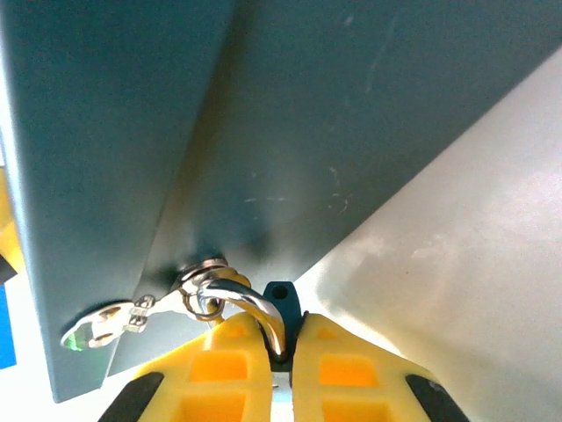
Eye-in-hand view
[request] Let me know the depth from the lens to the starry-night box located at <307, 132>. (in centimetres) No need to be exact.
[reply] 6
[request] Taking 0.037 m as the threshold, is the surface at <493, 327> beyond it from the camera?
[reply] Yep
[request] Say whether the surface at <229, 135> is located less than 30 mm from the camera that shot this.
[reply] Nope
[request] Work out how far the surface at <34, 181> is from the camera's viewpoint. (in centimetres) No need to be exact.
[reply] 5
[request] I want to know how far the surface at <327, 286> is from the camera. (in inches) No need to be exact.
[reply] 4
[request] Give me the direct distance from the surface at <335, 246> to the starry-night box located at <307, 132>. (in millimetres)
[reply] 53
